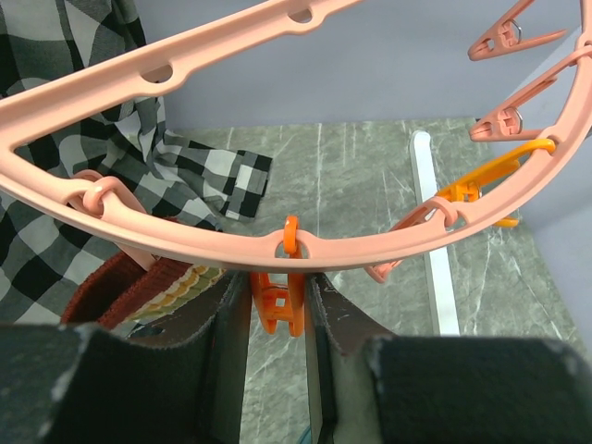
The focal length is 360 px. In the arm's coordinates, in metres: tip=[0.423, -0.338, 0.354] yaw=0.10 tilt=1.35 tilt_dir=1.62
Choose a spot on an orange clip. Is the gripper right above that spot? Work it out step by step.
Orange clip: pixel (268, 293)
Going straight down, the gripper lands at: (280, 267)
Offset right in the image ≈ -0.004 m
Offset up in the image ≈ -0.012 m
Image right, in the arm's axes = (cos(yaw), sin(yaw)) = (cos(0.10), sin(0.10)) = (0.995, 0.100)
Image up, in the arm's axes = (-sin(yaw), cos(yaw)) = (-0.100, 0.995)
Move = offset right × image right + offset up × image up = -0.004 × (0.995, 0.100) + (-0.012) × (-0.100, 0.995) = (-0.003, -0.012) m
New position = tip + move = (0.423, -0.338) + (-0.003, -0.012) = (0.420, -0.350) m
Length of the move = √((-0.003)² + (-0.012)²) = 0.012 m
Lined up (within 0.02 m)? 0.012 < 0.02, so yes
